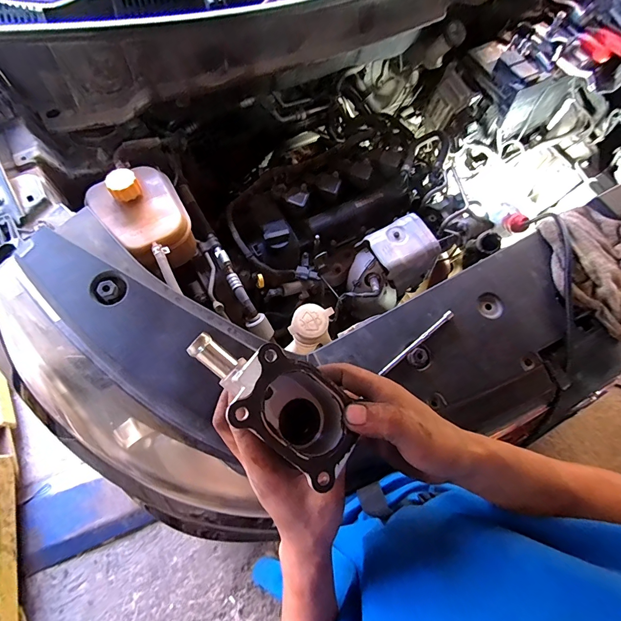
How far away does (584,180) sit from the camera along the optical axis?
3.226 ft

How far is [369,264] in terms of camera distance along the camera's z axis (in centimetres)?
81.0

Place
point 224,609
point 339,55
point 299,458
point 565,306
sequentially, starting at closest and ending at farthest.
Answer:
point 299,458 < point 565,306 < point 339,55 < point 224,609

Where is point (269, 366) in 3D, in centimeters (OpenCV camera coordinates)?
(-2.8, 3.8, 23.7)

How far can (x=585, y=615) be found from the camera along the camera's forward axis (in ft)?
0.679

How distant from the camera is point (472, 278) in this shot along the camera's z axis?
58.2 centimetres

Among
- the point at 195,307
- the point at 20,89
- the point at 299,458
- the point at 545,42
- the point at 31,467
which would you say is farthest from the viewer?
the point at 31,467

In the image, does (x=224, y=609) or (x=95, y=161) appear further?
(x=224, y=609)

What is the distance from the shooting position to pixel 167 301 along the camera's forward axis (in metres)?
0.487

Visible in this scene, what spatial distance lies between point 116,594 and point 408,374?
1.378 meters

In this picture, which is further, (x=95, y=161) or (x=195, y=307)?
(x=95, y=161)

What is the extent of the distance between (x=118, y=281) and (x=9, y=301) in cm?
15.2

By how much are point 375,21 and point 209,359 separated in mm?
844

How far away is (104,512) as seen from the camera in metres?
1.236

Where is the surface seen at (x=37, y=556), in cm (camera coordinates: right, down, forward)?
(-95.2, 85.8, 123.4)

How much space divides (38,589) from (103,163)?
1.441 meters

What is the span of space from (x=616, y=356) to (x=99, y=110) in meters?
1.026

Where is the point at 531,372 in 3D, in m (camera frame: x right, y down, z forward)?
(0.342, 0.096, 0.547)

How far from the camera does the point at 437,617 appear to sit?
0.800 ft

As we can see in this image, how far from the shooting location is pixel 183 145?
2.757 ft

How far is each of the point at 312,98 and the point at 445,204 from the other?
19.96 inches

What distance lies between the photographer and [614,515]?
0.965 feet

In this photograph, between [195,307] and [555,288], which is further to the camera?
[555,288]
